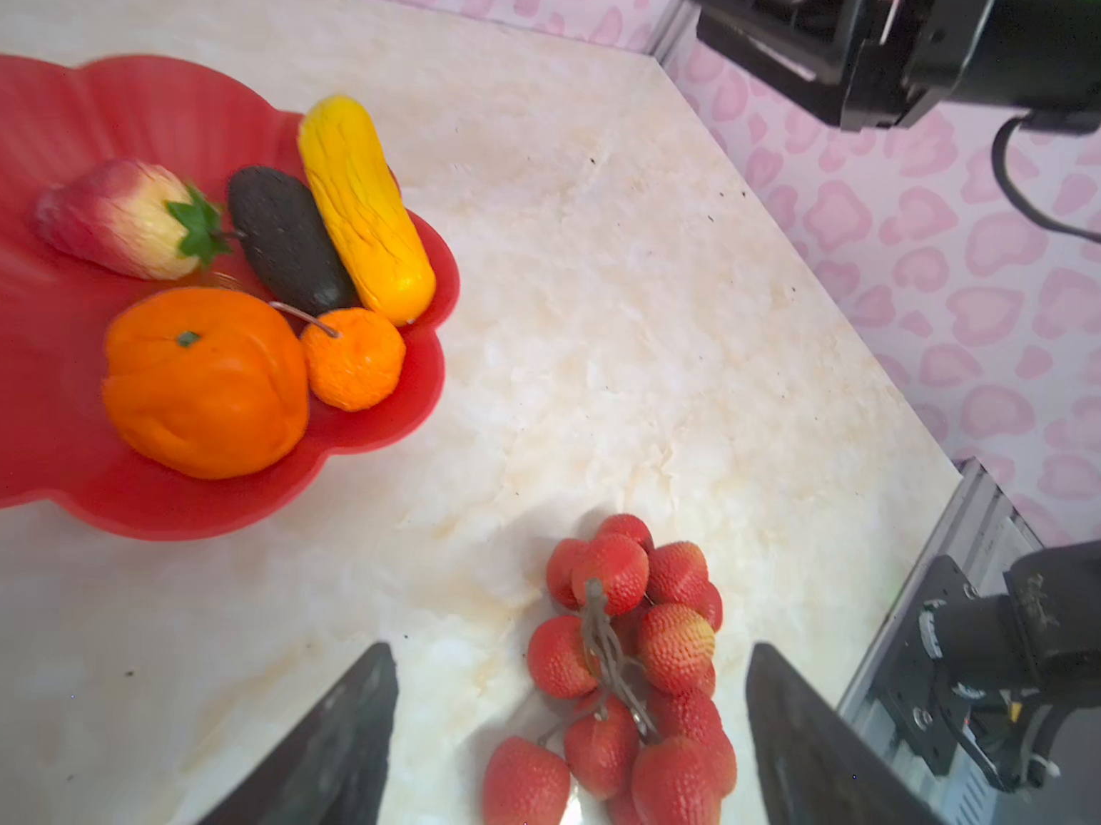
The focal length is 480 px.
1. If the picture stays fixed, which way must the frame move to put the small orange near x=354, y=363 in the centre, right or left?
left
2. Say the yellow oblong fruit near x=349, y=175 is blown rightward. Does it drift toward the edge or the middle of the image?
the middle
